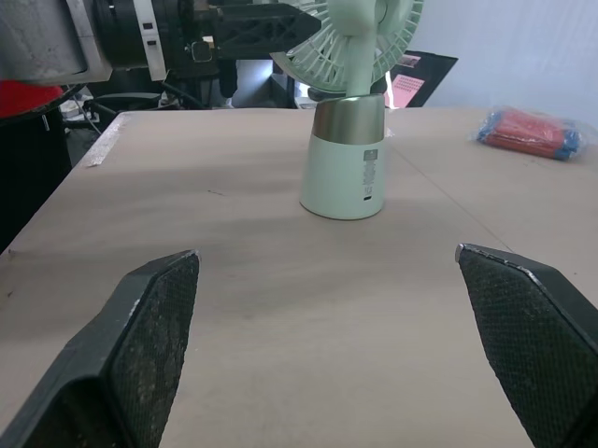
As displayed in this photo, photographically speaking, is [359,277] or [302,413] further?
[359,277]

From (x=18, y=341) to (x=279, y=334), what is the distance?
146 mm

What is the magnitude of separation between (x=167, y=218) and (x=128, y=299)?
0.855ft

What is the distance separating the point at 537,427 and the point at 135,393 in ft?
0.244

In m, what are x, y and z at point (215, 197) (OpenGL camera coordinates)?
(-0.079, 0.032, -0.350)

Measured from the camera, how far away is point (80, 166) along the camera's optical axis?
1.358ft

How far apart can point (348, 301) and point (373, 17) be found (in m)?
0.187

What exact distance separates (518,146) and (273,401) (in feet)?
1.552

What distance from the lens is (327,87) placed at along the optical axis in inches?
11.02

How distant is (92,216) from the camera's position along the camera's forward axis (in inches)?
12.51

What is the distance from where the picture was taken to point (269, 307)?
0.226 meters

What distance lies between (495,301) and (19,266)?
30.1 centimetres

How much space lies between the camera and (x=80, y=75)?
207mm

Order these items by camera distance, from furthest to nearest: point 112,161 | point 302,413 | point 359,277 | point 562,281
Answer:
point 112,161 > point 359,277 > point 302,413 > point 562,281

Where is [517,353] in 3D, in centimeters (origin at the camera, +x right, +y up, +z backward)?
(4.5, -2.5, -7.4)

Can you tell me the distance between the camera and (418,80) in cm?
88.8

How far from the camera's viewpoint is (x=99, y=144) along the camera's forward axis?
0.474 meters

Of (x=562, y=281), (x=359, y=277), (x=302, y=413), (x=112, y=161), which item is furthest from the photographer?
(x=112, y=161)

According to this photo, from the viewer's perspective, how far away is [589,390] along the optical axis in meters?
0.057

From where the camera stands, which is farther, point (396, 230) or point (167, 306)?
point (396, 230)

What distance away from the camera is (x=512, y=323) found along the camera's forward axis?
0.075m

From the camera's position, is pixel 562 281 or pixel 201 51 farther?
pixel 201 51

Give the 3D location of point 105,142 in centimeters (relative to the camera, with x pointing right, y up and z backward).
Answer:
(-25.7, 11.8, -48.2)
